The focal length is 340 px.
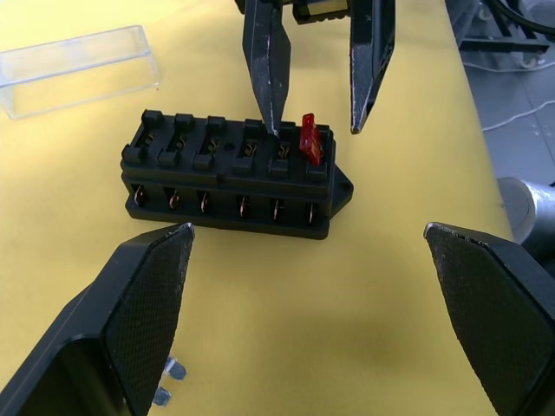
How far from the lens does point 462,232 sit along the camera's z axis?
0.288 ft

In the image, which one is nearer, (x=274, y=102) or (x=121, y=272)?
(x=121, y=272)

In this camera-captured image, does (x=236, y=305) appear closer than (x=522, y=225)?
Yes

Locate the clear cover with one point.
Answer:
[78,69]

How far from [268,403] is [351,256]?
0.067 metres

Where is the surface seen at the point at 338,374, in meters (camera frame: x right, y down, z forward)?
(0.023, 0.063, 0.121)

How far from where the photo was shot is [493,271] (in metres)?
0.071

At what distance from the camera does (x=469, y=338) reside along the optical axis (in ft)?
0.261

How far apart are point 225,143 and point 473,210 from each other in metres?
0.123

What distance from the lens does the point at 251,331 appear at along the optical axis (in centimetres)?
13.3

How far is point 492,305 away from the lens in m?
0.071

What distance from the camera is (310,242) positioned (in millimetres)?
157

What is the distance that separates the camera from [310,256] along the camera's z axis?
5.99 inches

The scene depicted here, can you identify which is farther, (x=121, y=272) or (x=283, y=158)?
(x=283, y=158)

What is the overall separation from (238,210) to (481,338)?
10.5 cm

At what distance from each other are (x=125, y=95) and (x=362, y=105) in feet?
0.517

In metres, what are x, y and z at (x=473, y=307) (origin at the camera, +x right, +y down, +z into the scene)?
(0.046, 0.025, 0.078)

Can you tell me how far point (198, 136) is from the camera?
0.513 ft
